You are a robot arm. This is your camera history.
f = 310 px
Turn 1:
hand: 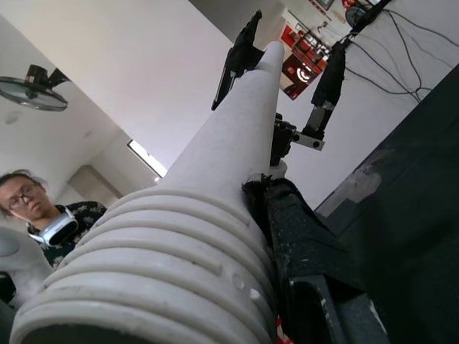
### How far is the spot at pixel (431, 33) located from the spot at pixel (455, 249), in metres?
1.214 meters

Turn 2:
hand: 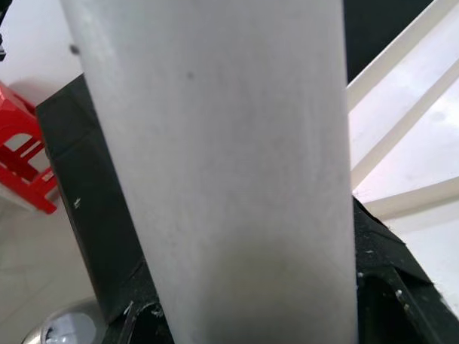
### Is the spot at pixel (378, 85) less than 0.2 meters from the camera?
Nope

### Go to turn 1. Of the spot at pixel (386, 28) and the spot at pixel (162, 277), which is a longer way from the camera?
The spot at pixel (386, 28)

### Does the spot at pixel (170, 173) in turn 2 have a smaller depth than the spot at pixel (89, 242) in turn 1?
Yep

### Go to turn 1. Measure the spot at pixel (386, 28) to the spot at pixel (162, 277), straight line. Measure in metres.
1.388 meters

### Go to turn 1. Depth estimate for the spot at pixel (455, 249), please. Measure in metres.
0.260 meters

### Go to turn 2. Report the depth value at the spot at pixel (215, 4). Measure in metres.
0.044 meters

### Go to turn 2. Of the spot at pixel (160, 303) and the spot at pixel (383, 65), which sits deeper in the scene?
The spot at pixel (383, 65)

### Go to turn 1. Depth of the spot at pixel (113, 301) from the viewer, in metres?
0.058 meters

